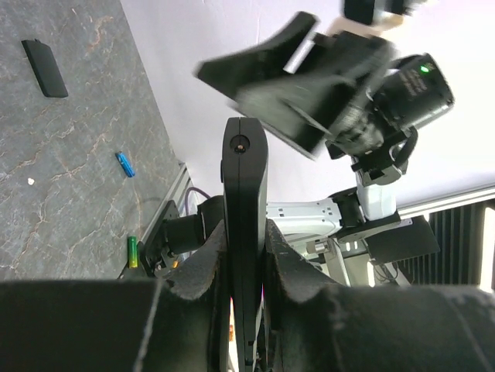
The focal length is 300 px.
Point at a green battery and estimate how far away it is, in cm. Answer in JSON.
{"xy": [131, 240], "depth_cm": 41.6}
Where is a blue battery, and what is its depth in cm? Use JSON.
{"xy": [122, 159], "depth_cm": 44.6}
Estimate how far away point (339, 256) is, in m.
1.09
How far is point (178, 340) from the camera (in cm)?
4.9
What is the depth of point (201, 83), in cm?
71.7
